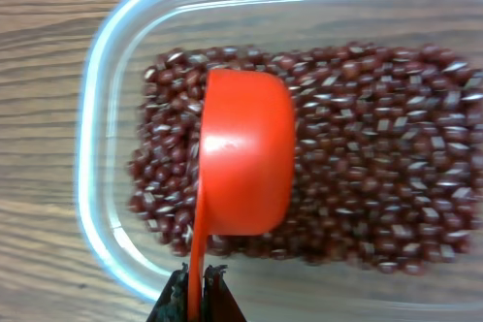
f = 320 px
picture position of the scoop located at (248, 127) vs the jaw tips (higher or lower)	Higher.
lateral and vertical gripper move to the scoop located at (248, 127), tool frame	Right 0.5 inches, then up 1.8 inches.
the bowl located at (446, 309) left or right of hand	Right.
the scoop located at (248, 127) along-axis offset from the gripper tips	0.7 inches.
